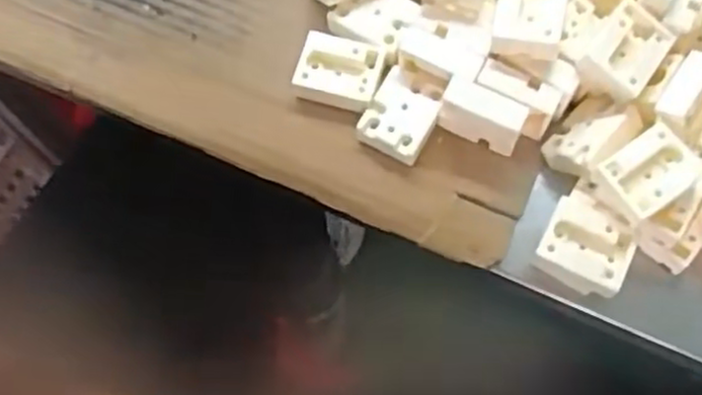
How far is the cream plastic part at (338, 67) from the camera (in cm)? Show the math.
Edges: (297, 61), (380, 83)
Actual span ≈ 3.8 cm
Span in pixels = sqrt((380 - 297)^2 + (83 - 61)^2) = 86 px
Focal length ≈ 740 px
Depth = focal length * actual span / span in pixels = 740 * 3.8 / 86 = 32.7 cm
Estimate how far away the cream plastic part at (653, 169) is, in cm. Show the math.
Edges: (606, 203), (687, 146)
Actual span ≈ 4.0 cm
Span in pixels = sqrt((687 - 606)^2 + (203 - 146)^2) = 99 px
Depth = focal length * actual span / span in pixels = 740 * 4.0 / 99 = 29.9 cm
